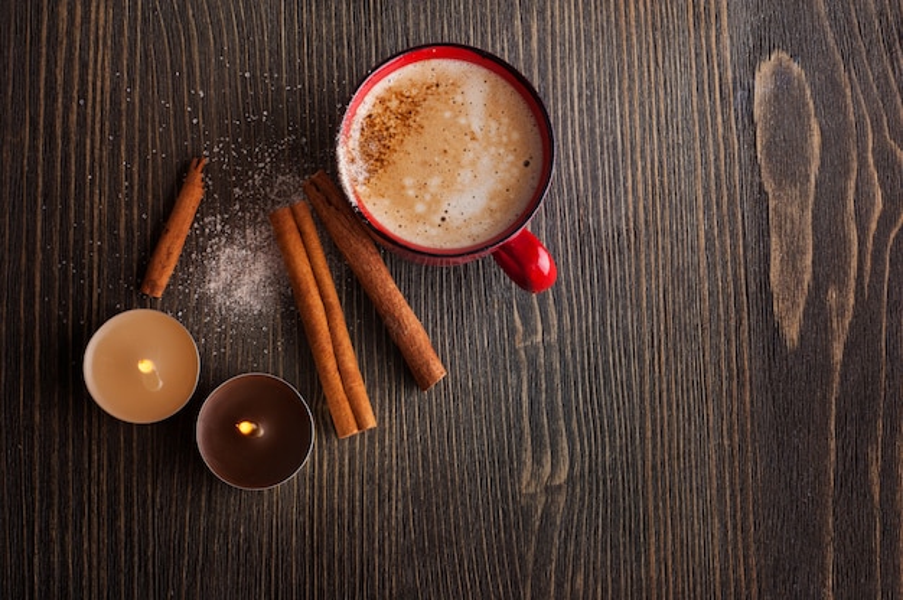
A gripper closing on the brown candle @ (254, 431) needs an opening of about 3.9 centimeters.
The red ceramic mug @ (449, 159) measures 9.2 centimeters across.
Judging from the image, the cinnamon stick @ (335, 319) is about 8.1 centimeters long.
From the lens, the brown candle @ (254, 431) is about 48.2 centimeters away.
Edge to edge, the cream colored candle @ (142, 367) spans 3.9 centimeters.
